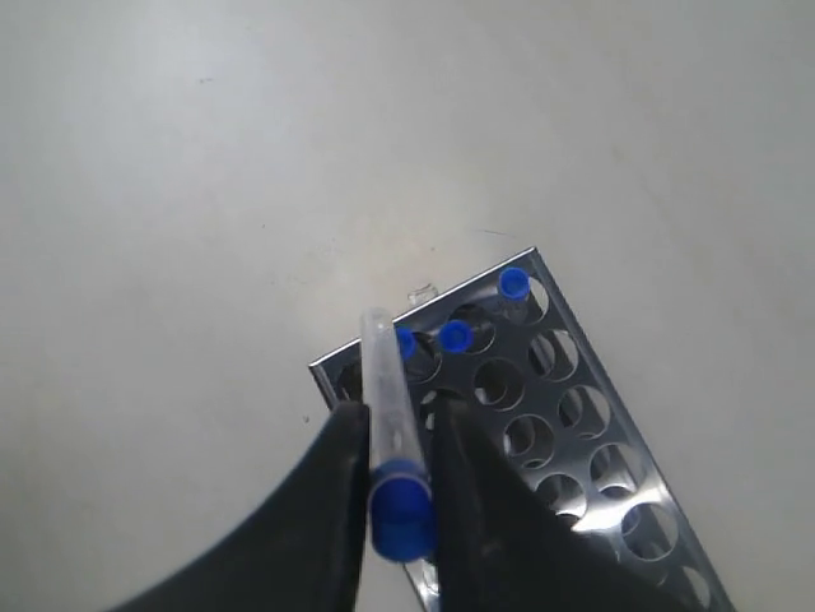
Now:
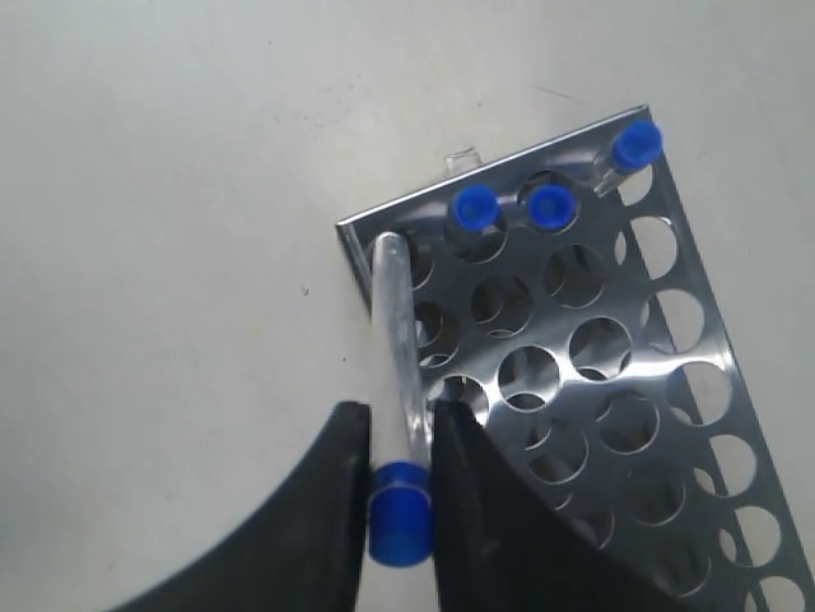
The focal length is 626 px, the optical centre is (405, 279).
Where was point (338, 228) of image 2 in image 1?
[311, 369]
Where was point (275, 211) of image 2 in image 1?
[275, 355]
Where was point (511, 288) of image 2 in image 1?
[452, 400]
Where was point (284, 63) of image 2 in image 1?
[273, 239]
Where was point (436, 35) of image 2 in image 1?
[390, 201]
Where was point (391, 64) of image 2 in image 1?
[357, 228]
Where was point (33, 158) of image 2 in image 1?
[84, 339]
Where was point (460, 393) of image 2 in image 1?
hidden
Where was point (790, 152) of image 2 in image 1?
[699, 253]
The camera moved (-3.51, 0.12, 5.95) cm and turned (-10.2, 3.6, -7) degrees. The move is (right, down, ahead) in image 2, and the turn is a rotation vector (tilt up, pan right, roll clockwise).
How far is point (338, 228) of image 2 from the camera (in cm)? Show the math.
In image 1: (311, 369)
Lens distortion: small
Without the rotation = (311, 369) rotated by (10.2, -3.6, 7) degrees = (268, 243)
Disparity in x = 268 − 338 = -70 px
Pixels from centre = 268 − 405 = -137 px
Depth = (focal length × move right − pixels from centre × move ahead) / disparity = (626 × (-3.51) − (-137) × 5.95) / (-70) = (-2197.26 − (-815.15)) / (-70) = -1382.11 / (-70) = 19.7 cm
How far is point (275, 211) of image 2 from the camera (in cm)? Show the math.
In image 1: (275, 355)
Lens distortion: small
Without the rotation = (275, 355) rotated by (10.2, -3.6, 7) degrees = (232, 225)
Disparity in x = 232 − 275 = -43 px
Pixels from centre = 232 − 405 = -173 px
Depth = (focal length × move right − pixels from centre × move ahead) / disparity = (626 × (-3.51) − (-173) × 5.95) / (-43) = (-2197.26 − (-1029.35)) / (-43) = -1167.91 / (-43) = 27.2 cm
